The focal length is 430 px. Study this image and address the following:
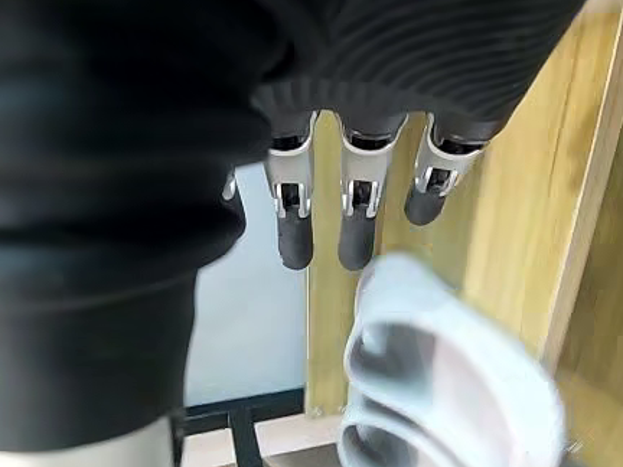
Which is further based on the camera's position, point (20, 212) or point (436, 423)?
point (436, 423)

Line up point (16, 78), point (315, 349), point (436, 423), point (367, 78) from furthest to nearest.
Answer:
point (315, 349) → point (436, 423) → point (367, 78) → point (16, 78)

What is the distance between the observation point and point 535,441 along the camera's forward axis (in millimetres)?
213

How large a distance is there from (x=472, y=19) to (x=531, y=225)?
0.652 ft

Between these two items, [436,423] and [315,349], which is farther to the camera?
[315,349]

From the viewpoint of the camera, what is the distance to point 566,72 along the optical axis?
0.679 feet

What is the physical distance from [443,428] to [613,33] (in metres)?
0.235

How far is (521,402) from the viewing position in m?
0.219

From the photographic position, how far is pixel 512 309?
0.255 m

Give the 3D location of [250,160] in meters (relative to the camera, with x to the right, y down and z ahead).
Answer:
(-0.009, -0.010, 0.063)

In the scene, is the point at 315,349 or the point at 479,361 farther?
the point at 315,349

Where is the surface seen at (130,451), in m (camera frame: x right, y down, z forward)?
(-0.023, 0.027, 0.053)

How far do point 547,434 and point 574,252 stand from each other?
0.309 feet

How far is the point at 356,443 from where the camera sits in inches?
14.29

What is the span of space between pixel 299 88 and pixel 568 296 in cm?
21.6

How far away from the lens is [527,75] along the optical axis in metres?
0.081

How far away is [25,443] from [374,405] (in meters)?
0.320

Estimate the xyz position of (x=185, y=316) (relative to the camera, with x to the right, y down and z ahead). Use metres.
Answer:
(-0.017, 0.011, 0.059)

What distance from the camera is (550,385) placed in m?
0.220

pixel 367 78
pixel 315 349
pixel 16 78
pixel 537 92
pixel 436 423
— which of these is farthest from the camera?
pixel 315 349

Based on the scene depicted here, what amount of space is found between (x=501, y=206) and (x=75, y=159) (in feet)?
0.831

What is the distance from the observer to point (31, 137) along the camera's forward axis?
4.1 cm

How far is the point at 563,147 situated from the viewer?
0.213 m
